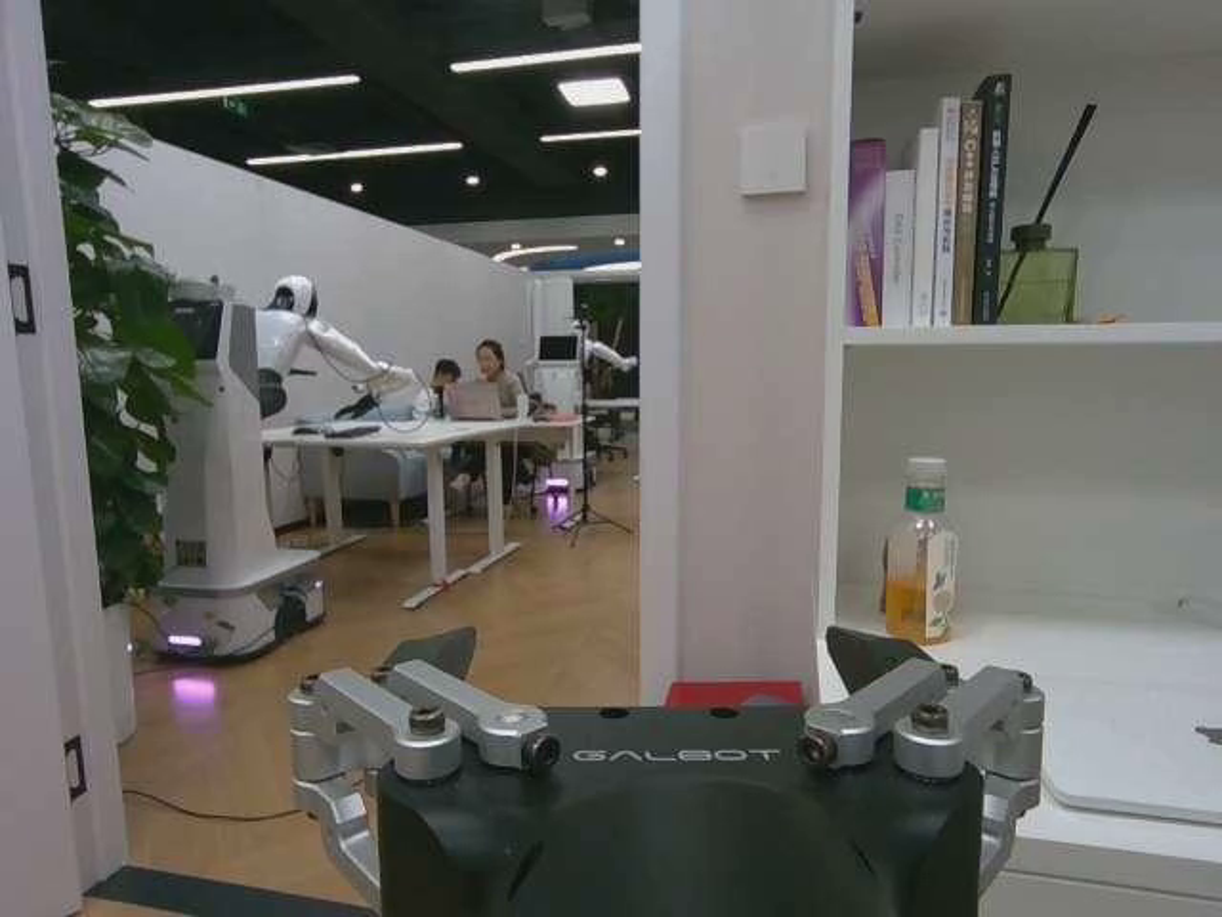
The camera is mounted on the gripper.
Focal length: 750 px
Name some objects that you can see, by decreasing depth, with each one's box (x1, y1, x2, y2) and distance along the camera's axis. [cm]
1. black tripod: [554, 313, 632, 546], 484.9 cm
2. silver laptop: [445, 382, 502, 420], 483.7 cm
3. white humanoid robot: [157, 277, 420, 661], 259.0 cm
4. green potted plant: [52, 96, 200, 741], 206.6 cm
5. white light switch: [739, 122, 806, 197], 101.9 cm
6. green glass diffuser bottle: [1001, 224, 1079, 325], 84.4 cm
7. purple book: [846, 139, 886, 327], 82.1 cm
8. white book: [882, 170, 916, 327], 81.6 cm
9. orange juice bottle: [884, 457, 959, 644], 80.6 cm
10. white book: [905, 128, 939, 327], 80.1 cm
11. white book: [932, 97, 960, 327], 78.7 cm
12. brown book: [953, 101, 983, 325], 78.4 cm
13. black book: [972, 75, 1012, 325], 77.6 cm

